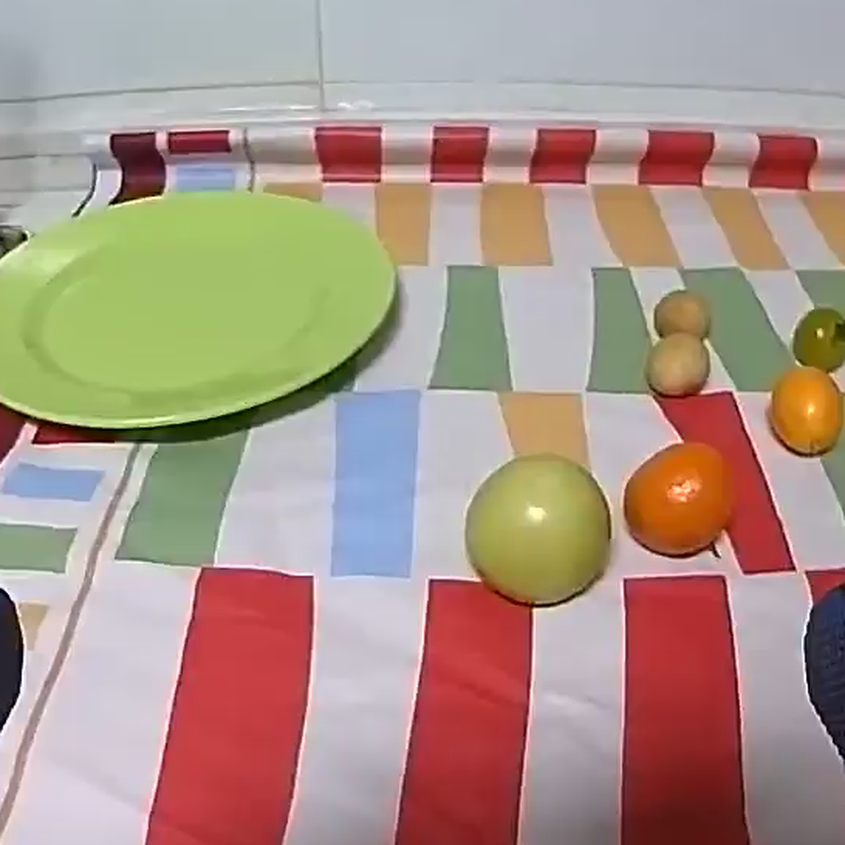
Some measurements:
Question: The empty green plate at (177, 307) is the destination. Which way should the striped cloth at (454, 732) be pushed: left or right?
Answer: left

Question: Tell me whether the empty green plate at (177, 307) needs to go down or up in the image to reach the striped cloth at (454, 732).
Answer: down

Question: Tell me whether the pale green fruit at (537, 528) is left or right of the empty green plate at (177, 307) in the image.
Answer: right

